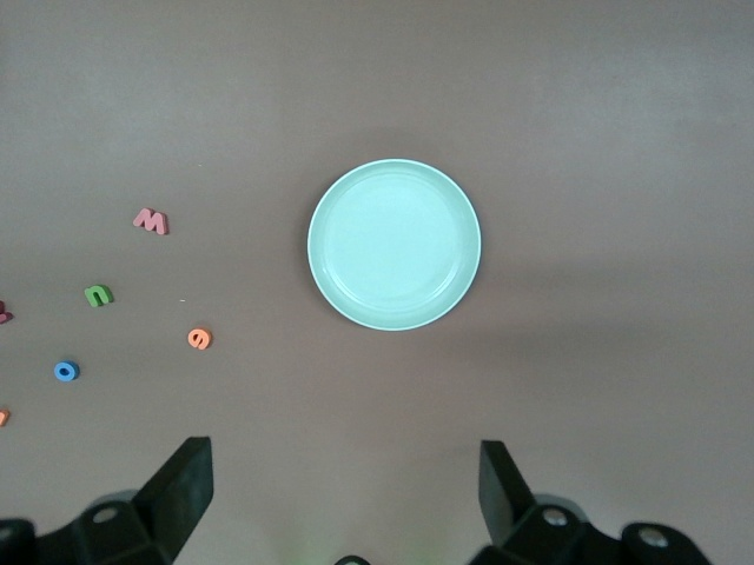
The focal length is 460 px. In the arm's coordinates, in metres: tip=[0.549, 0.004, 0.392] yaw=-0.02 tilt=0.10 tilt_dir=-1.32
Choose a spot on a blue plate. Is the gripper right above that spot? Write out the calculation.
Blue plate: pixel (394, 230)
Spot straight below the gripper: (358, 265)
Offset right in the picture ≈ 0.042 m
Offset up in the picture ≈ 0.041 m
Picture right, in the arm's axes = (cos(yaw), sin(yaw)) = (cos(-0.02), sin(-0.02)) = (1.000, -0.020)
Picture up, in the arm's axes = (-sin(yaw), cos(yaw)) = (0.020, 1.000)
Move = offset right × picture right + offset up × picture up = 0.042 × (1.000, -0.020) + 0.041 × (0.020, 1.000) = (0.043, 0.040) m
New position = tip + move = (0.549, 0.004) + (0.043, 0.040) = (0.592, 0.044) m
Distance to move = √(0.043² + 0.040²) = 0.059 m
Lined up (within 0.02 m)? 0.059 ≥ 0.02, so no
